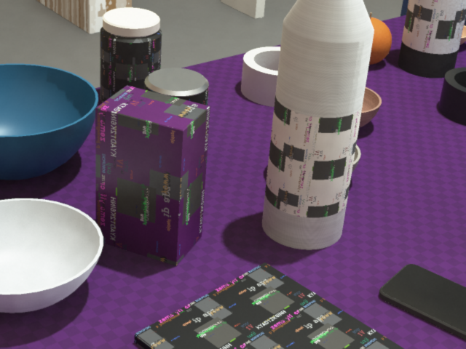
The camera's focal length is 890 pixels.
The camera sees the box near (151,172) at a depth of 86 cm.
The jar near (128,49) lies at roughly 114 cm from the camera.
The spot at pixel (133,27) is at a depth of 113 cm.
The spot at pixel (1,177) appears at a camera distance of 99 cm.
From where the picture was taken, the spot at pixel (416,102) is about 129 cm away.
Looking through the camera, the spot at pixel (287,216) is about 93 cm away.
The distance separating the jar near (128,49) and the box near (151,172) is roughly 33 cm.
